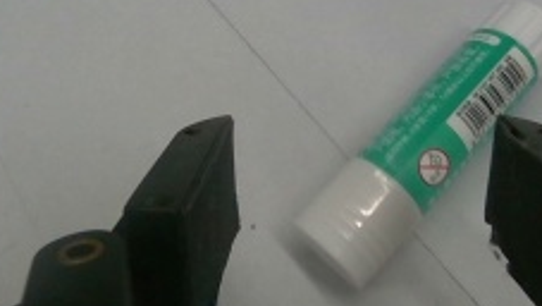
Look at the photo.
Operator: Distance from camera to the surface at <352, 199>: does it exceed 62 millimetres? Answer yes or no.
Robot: yes
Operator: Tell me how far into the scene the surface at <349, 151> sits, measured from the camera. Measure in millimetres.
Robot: 165
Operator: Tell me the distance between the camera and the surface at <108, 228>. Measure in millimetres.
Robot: 169
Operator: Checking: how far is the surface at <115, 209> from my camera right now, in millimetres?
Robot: 171
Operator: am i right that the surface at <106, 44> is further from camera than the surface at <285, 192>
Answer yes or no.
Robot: yes
